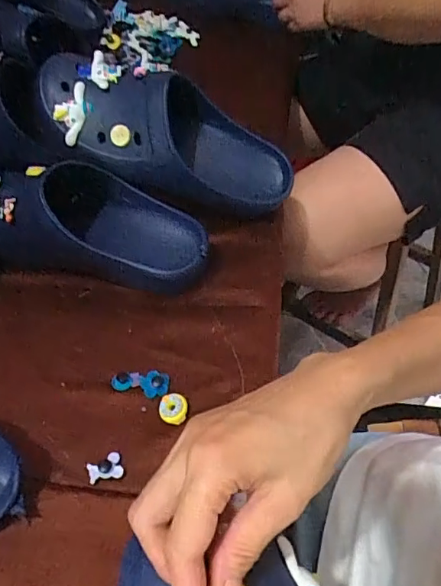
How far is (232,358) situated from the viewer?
46.3cm

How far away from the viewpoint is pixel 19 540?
0.36m

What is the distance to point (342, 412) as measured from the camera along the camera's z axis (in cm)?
24.8

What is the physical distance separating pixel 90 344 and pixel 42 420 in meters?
0.08

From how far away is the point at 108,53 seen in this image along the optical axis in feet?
2.90

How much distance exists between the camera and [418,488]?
0.46m

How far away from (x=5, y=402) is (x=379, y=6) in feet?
2.45

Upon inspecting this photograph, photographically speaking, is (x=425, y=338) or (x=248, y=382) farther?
(x=248, y=382)

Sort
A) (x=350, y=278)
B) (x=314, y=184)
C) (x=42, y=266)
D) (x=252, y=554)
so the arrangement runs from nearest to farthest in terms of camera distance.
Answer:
(x=252, y=554) → (x=42, y=266) → (x=314, y=184) → (x=350, y=278)

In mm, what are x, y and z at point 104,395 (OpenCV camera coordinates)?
(-101, 90, 440)

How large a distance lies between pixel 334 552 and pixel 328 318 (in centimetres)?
66.5

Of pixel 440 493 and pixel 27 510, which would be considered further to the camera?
pixel 440 493

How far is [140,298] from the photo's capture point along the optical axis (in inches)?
20.11

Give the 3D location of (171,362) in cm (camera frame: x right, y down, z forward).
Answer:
(-4.4, 6.3, 45.4)

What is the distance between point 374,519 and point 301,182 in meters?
0.42

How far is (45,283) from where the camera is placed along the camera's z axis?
52.1 centimetres

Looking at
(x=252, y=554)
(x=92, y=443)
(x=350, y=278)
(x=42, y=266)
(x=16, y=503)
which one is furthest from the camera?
(x=350, y=278)

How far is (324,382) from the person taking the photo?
0.855 feet

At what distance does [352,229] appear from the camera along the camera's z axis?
2.345ft

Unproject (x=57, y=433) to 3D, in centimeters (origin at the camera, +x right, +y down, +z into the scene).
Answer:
(-13.5, 11.6, 41.7)

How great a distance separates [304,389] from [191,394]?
197 mm

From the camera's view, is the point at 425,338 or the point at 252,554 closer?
the point at 252,554

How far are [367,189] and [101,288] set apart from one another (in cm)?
41.3
